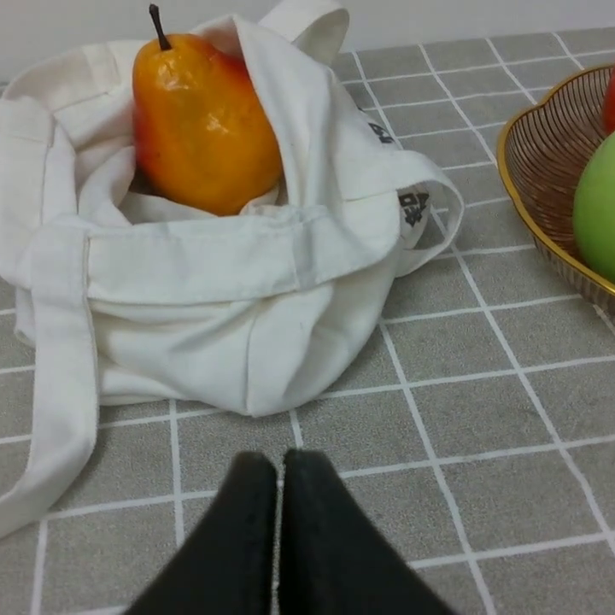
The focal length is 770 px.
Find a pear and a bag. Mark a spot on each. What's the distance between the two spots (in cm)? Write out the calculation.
Pear: at (203, 120), depth ≈ 35.3 cm
Bag: at (225, 317), depth ≈ 29.2 cm
Gap in the image plane ≈ 9.1 cm
Depth gap = 35.3 - 29.2 = 6.1 cm
Total distance = sqrt(gap in the image plane^2 + depth gap^2) = sqrt(9.1^2 + 6.1^2) = 11.0 cm
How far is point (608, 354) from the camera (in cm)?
32.9
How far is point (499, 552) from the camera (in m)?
0.262
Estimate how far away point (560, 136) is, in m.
0.409
